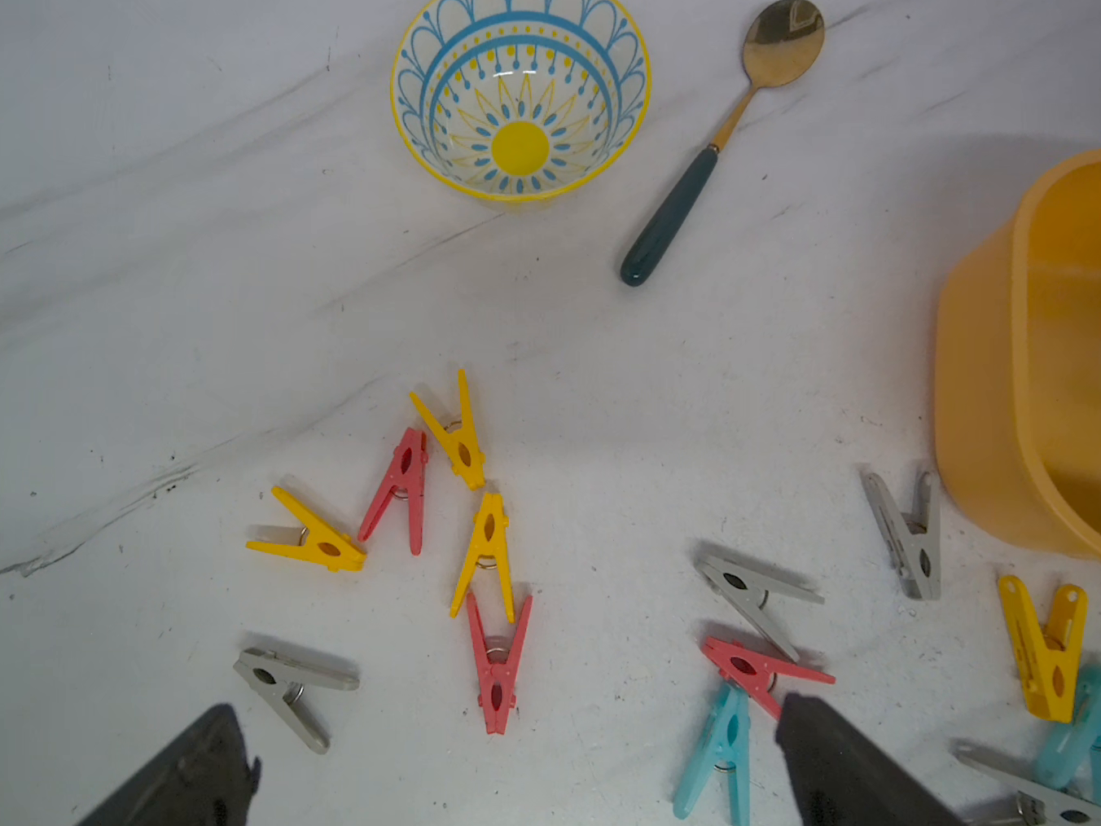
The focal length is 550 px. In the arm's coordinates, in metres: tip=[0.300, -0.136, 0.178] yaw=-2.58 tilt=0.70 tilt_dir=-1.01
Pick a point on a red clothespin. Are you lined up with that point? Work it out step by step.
Red clothespin: pixel (405, 476)
Where the gripper would land if it went straight down: (494, 611)
Offset right in the picture ≈ -0.042 m
Offset up in the picture ≈ 0.059 m
Picture right, in the arm's axes = (cos(yaw), sin(yaw)) = (cos(-2.58), sin(-2.58)) = (-0.846, -0.533)
Picture up, in the arm's axes = (-sin(yaw), cos(yaw)) = (0.533, -0.846)
Move = offset right × picture right + offset up × picture up = -0.042 × (-0.846, -0.533) + 0.059 × (0.533, -0.846) = (0.067, -0.028) m
Target = tip + move = (0.300, -0.136) + (0.067, -0.028) = (0.367, -0.164) m
Length of the move = √(0.067² + (-0.028)²) = 0.073 m
Lined up (within 0.02 m)? 0.073 ≥ 0.02, so no
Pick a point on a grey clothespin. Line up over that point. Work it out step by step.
Grey clothespin: pixel (280, 679)
Where the gripper would land if it went straight down: (494, 611)
Offset right in the picture ≈ -0.096 m
Offset up in the picture ≈ -0.026 m
Picture right, in the arm's axes = (cos(yaw), sin(yaw)) = (cos(-2.58), sin(-2.58)) = (-0.846, -0.533)
Picture up, in the arm's axes = (-sin(yaw), cos(yaw)) = (0.533, -0.846)
Move = offset right × picture right + offset up × picture up = -0.096 × (-0.846, -0.533) + (-0.026) × (0.533, -0.846) = (0.067, 0.073) m
Target = tip + move = (0.300, -0.136) + (0.067, 0.073) = (0.367, -0.063) m
Length of the move = √(0.067² + 0.073²) = 0.099 m
Lined up before the move (within 0.02 m)? 0.099 ≥ 0.02, so no
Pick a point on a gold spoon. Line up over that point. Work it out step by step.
Gold spoon: pixel (785, 37)
Where the gripper would land if it went straight down: (494, 611)
Offset right in the picture ≈ 0.159 m
Offset up in the picture ≈ 0.278 m
Picture right, in the arm's axes = (cos(yaw), sin(yaw)) = (cos(-2.58), sin(-2.58)) = (-0.846, -0.533)
Picture up, in the arm's axes = (-sin(yaw), cos(yaw)) = (0.533, -0.846)
Move = offset right × picture right + offset up × picture up = 0.159 × (-0.846, -0.533) + 0.278 × (0.533, -0.846) = (0.014, -0.320) m
Target = tip + move = (0.300, -0.136) + (0.014, -0.320) = (0.314, -0.456) m
Length of the move = √(0.014² + (-0.320)²) = 0.320 m
Lined up before the move (within 0.02 m)? 0.320 ≥ 0.02, so no
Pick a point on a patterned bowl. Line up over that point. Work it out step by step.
Patterned bowl: pixel (519, 72)
Where the gripper would land if it went straight down: (494, 611)
Offset right in the picture ≈ 0.015 m
Offset up in the picture ≈ 0.261 m
Picture right, in the arm's axes = (cos(yaw), sin(yaw)) = (cos(-2.58), sin(-2.58)) = (-0.846, -0.533)
Picture up, in the arm's axes = (-sin(yaw), cos(yaw)) = (0.533, -0.846)
Move = offset right × picture right + offset up × picture up = 0.015 × (-0.846, -0.533) + 0.261 × (0.533, -0.846) = (0.126, -0.229) m
Target = tip + move = (0.300, -0.136) + (0.126, -0.229) = (0.426, -0.365) m
Length of the move = √(0.126² + (-0.229)²) = 0.261 m
Lined up before the move (within 0.02 m)? 0.261 ≥ 0.02, so no
